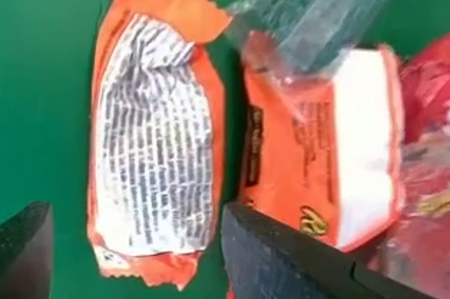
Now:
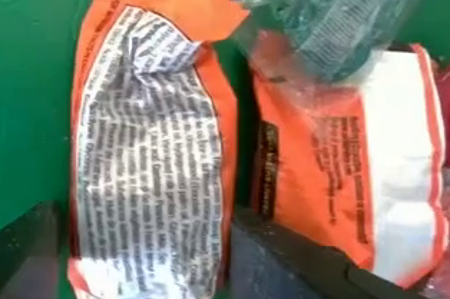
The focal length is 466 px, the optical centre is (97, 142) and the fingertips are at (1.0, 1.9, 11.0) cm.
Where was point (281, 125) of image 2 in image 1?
[266, 107]
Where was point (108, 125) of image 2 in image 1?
[121, 108]
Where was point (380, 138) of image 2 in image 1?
[347, 119]
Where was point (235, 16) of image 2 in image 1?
[222, 22]
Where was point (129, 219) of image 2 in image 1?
[138, 183]
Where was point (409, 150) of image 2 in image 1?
[371, 130]
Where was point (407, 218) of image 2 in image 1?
[368, 184]
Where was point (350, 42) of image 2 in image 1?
[322, 40]
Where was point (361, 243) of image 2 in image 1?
[330, 203]
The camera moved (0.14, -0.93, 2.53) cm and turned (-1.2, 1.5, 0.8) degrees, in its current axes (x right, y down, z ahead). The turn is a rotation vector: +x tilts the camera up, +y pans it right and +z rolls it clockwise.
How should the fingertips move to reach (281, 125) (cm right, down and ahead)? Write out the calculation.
In image 1: (266, 107)
Lens distortion: small
Corrected for the turn = (266, 107) rotated by (1.2, -1.5, -0.8) degrees = (252, 95)
Disparity in y = 95 - 125 = -30 px
Pixels from centre = 95 - 142 = -47 px
Depth = (focal length * move down - pixels from centre * move ahead) / disparity = (466 * (-0.93) - (-47) * 2.53) / (-30) = (-433.38 - (-118.91)) / (-30) = -314.47 / (-30) = 10.5 cm
Right of the camera = (x - centre x) * depth / focal length = (281 - 97) * 10.5 / 466 = 4.1 cm
Down from the camera = (y - centre y) * depth / focal length = (125 - 142) * 10.5 / 466 = -0.4 cm
From the fingertips = (right, down, depth) - fingertips = (4.1, -0.4, 10.5) - (1.0, 1.9, 11.0) = (3.1, -2.3, -0.5) cm
If I closed now, would that point be between the fingertips? no
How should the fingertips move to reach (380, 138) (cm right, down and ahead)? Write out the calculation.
In image 1: (347, 119)
Lens distortion: small
Corrected for the turn = (347, 119) rotated by (1.2, -1.5, -0.8) degrees = (331, 106)
Disparity in x = 331 - 380 = -49 px
Pixels from centre = 331 - 97 = 234 px
Depth = (focal length * move right - pixels from centre * move ahead) / disparity = (466 * 0.14 - 234 * 2.53) / (-49) = (65.24 - 592.02) / (-49) = -526.78 / (-49) = 10.8 cm
Right of the camera = (x - centre x) * depth / focal length = (380 - 97) * 10.8 / 466 = 6.6 cm
Down from the camera = (y - centre y) * depth / focal length = (138 - 142) * 10.8 / 466 = -0.1 cm
From the fingertips = (right, down, depth) - fingertips = (6.6, -0.1, 10.8) - (1.0, 1.9, 11.0) = (5.6, -2.0, -0.2) cm
If I closed now, would that point be between the fingertips? no
